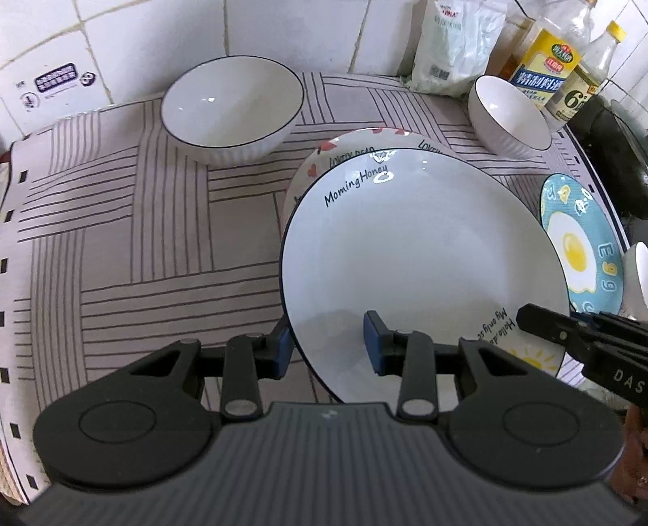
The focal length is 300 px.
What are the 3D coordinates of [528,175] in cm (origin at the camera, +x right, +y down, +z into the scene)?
(26.6, -10.0, 32.4)

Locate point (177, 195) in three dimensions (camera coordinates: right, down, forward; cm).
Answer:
(-12.9, -4.9, 23.7)

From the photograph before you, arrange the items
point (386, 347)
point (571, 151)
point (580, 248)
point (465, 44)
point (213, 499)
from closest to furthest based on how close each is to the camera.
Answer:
point (213, 499), point (386, 347), point (465, 44), point (580, 248), point (571, 151)

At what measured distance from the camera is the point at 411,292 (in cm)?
17.8

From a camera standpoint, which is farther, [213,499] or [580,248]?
[580,248]

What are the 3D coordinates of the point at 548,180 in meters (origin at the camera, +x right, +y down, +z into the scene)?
(0.268, -0.085, 0.285)

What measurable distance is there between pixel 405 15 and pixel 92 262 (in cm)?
41.3

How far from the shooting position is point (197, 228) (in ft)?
0.76

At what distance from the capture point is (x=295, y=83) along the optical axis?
230 mm

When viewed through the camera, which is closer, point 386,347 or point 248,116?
point 386,347

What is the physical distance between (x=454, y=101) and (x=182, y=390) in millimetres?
428

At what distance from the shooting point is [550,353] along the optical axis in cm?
14.3

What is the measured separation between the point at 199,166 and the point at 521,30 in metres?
0.47

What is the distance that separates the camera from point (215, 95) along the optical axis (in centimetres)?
24.0

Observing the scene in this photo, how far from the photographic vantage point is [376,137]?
24.6 cm

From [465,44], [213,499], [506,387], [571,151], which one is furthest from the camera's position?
[571,151]

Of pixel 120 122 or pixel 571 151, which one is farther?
pixel 571 151

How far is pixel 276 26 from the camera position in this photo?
9.99 inches

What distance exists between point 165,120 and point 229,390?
21.5cm

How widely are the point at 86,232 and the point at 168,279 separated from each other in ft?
0.34

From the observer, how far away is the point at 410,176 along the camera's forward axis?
206 millimetres

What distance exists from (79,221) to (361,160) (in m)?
0.26

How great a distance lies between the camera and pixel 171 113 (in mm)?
208
